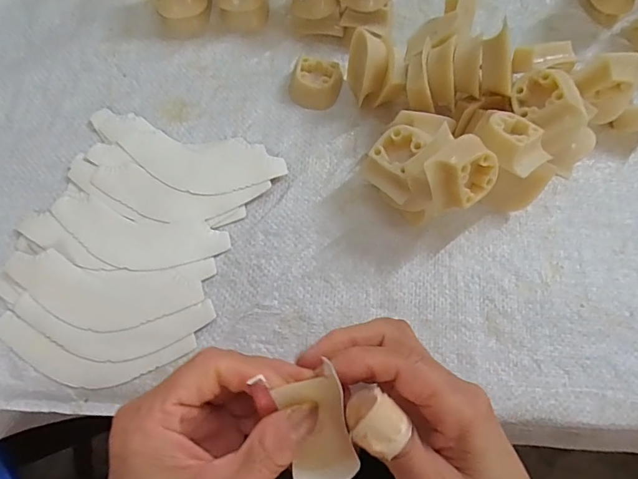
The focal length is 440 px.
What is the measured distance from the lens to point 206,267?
0.949ft

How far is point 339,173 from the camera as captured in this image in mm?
318

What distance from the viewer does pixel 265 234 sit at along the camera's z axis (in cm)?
30.1

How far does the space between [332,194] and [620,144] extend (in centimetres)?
22.7

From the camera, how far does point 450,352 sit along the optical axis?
0.281 metres

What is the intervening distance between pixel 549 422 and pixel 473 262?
10.8 cm

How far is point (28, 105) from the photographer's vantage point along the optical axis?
0.327 meters

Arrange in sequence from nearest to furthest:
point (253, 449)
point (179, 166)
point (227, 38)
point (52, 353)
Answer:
point (253, 449) < point (52, 353) < point (179, 166) < point (227, 38)

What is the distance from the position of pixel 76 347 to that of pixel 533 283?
0.294m

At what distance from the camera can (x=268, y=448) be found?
0.176 m

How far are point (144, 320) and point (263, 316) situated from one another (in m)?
0.072

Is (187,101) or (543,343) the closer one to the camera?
(543,343)

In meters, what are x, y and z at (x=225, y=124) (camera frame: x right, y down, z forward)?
(-0.070, -0.085, 0.329)

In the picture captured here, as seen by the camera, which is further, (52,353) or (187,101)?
(187,101)

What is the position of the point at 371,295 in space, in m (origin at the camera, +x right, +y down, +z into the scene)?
(0.034, 0.037, 0.290)

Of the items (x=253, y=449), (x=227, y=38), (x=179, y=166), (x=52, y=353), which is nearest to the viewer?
(x=253, y=449)

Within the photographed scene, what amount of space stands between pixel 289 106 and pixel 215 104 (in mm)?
56

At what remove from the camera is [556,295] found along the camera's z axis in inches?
11.72

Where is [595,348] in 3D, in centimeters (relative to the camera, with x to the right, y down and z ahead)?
(18.0, 7.1, 28.7)

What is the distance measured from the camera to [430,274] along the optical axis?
0.299 meters

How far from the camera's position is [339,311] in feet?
0.937

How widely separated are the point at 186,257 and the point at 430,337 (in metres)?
0.166

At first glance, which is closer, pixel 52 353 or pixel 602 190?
pixel 52 353
